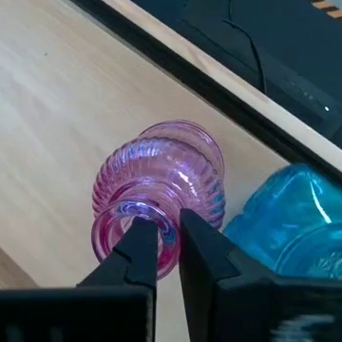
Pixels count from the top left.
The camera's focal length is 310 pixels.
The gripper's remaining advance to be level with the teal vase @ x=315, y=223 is 0.7 centimeters.
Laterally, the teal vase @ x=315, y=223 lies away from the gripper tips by 5.8 centimeters to the right.
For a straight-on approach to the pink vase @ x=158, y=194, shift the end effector 0.3 centimeters to the left and 0.9 centimeters up.
